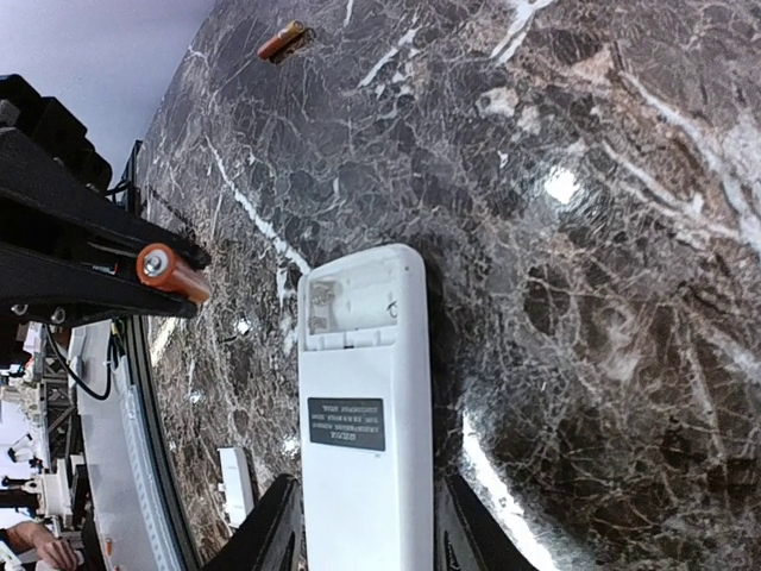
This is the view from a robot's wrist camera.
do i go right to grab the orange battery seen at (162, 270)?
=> No
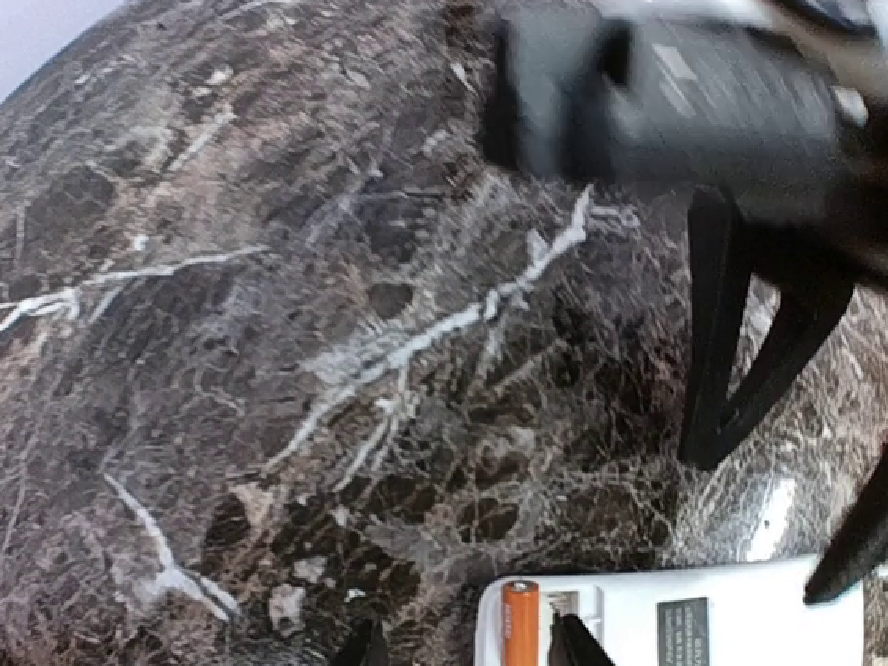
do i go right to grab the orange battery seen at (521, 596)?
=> Yes
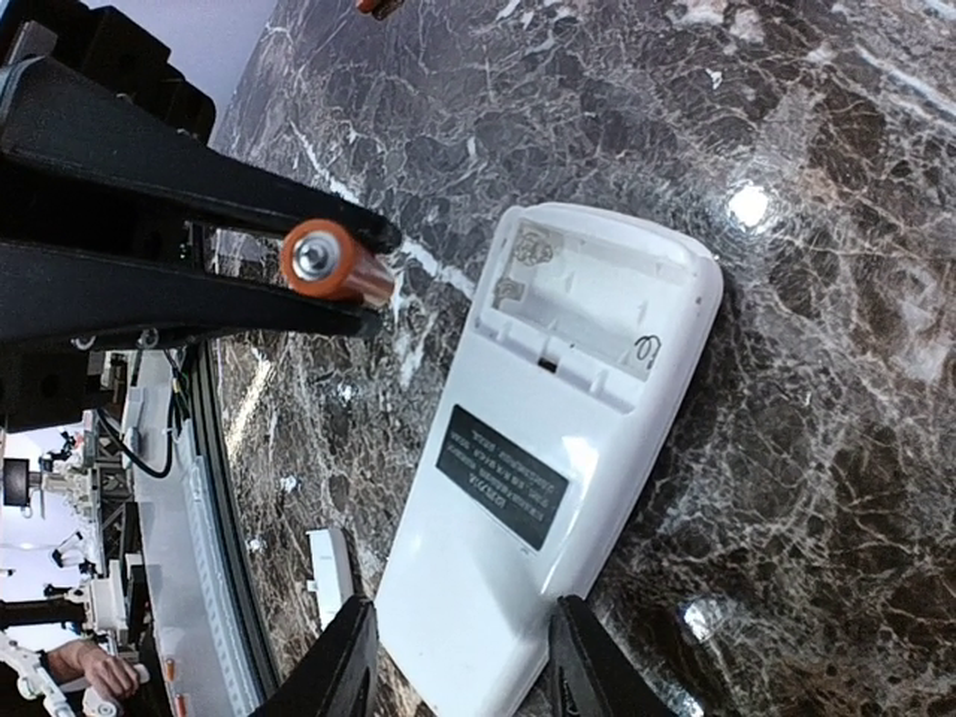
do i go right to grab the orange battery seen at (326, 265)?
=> No
